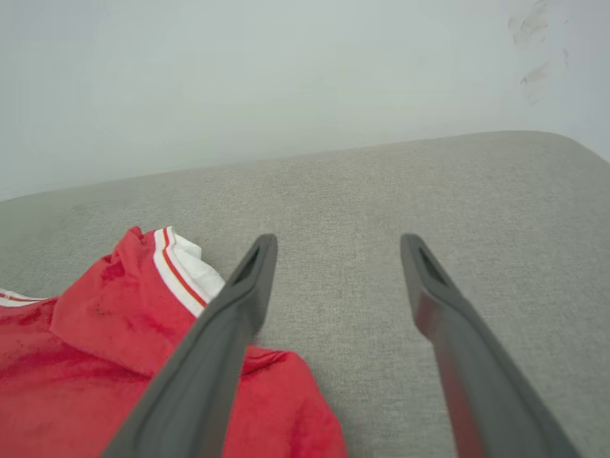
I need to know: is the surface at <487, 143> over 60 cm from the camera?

no

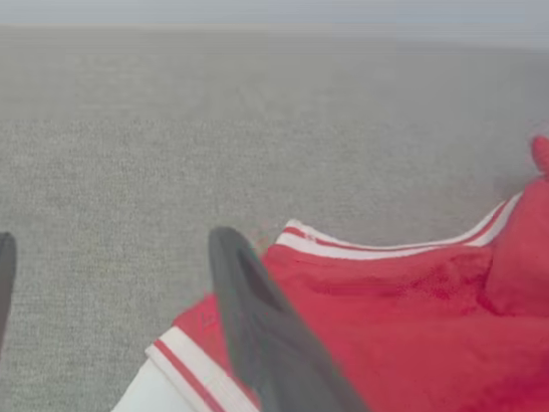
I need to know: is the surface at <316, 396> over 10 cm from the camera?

no

